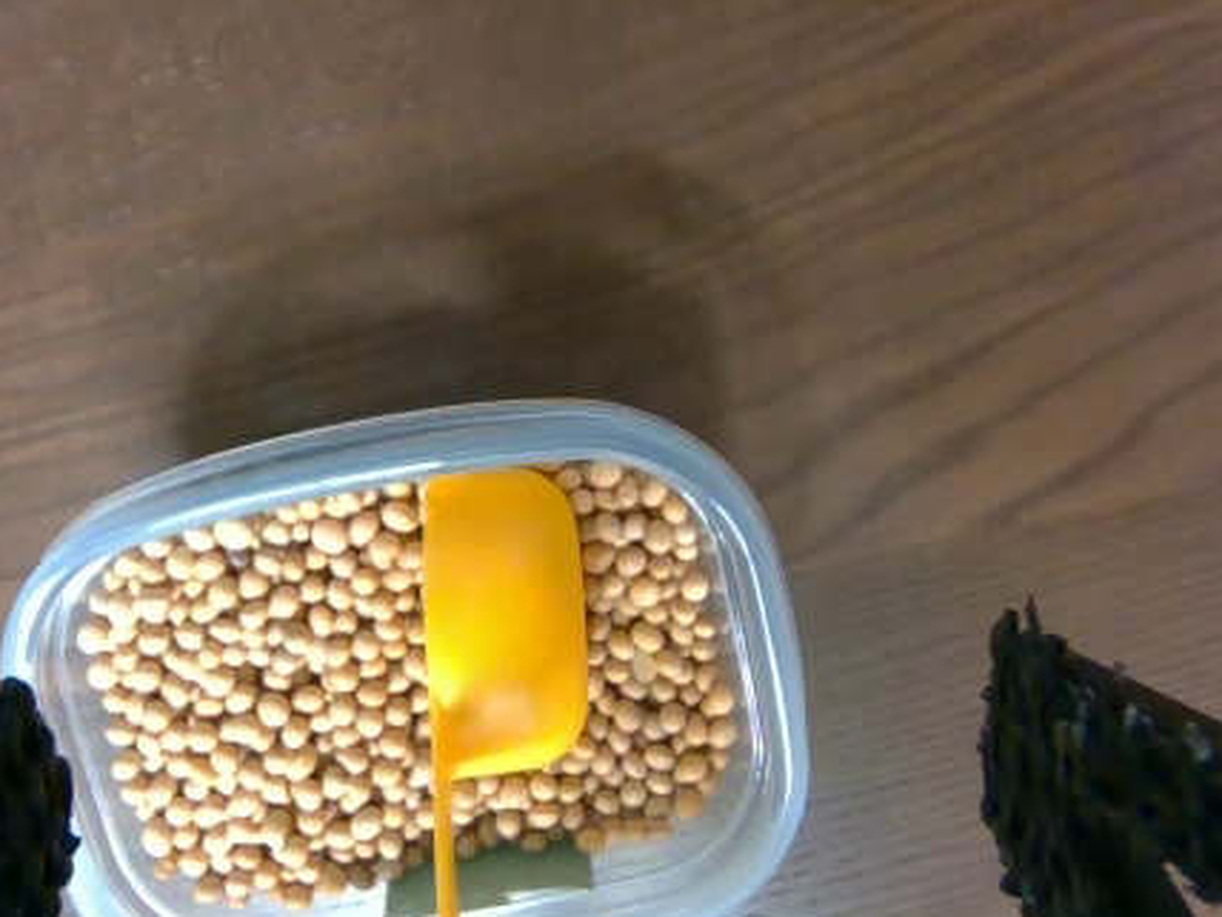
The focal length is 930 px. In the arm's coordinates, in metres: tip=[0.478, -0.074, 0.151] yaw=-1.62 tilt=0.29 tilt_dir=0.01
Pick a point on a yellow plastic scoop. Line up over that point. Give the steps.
Yellow plastic scoop: pixel (501, 547)
Where the gripper would land: (498, 524)
Error right in the image: about 0.001 m
Error up in the image: about -0.005 m
Image right, in the arm's axes = (cos(yaw), sin(yaw)) = (cos(-1.62), sin(-1.62)) = (-0.049, -0.999)
Image up, in the arm's axes = (-sin(yaw), cos(yaw)) = (0.999, -0.049)
Move = error right * image right + error up * image up = 0.001 * (-0.049, -0.999) + (-0.005) * (0.999, -0.049) = (-0.005, -0.001) m
New position = tip + move = (0.478, -0.074) + (-0.005, -0.001) = (0.473, -0.075) m
Length of the move = sqrt((-0.005)^2 + (-0.001)^2) = 0.005 m
Lined up already (within 0.02 m)? 0.005 < 0.02, so yes
